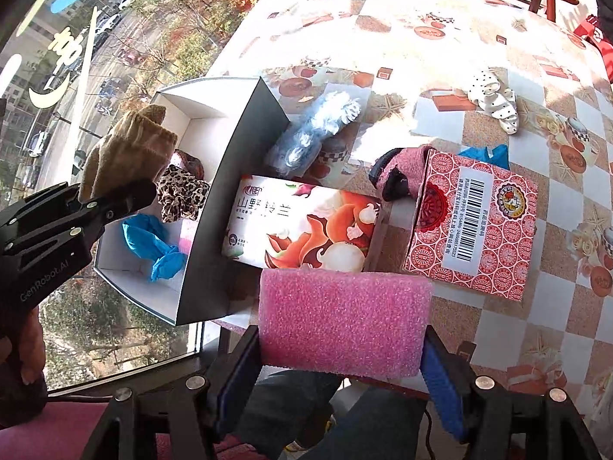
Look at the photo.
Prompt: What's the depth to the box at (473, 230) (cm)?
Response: 13.7 cm

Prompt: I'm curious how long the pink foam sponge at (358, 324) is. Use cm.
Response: 6.7 cm

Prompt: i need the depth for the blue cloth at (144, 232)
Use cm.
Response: 30.2 cm

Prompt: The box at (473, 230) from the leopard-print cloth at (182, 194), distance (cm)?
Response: 30.9 cm

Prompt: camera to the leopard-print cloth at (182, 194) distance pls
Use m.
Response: 0.279 m

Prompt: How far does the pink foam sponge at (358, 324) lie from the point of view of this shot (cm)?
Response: 10.1 cm

